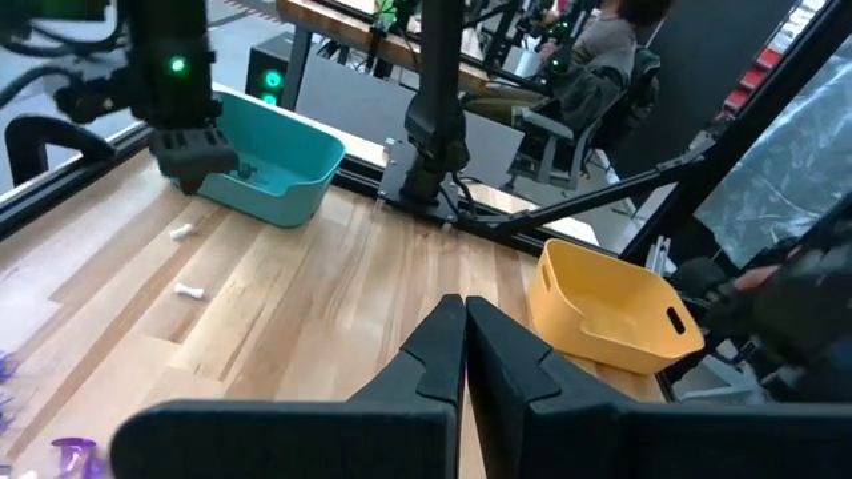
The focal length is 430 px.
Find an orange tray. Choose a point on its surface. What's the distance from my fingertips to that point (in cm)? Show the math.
Where the fingertips would meet: pixel (468, 318), depth: about 11.0 cm
Orange tray: pixel (607, 310), depth: about 64.0 cm
Ahead = object depth - fingertip depth = 64.0 - 11.0 = 53.0 cm
Right of the fingertips: about 25.6 cm
Down from the fingertips: about 8.2 cm
Distance = sqrt(ahead^2 + right^2 + down^2) = sqrt(53.0^2 + 25.6^2 + 8.2^2) = 59.4 cm
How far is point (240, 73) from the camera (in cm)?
283.3
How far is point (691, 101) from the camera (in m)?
2.97
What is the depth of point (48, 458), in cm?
27.8
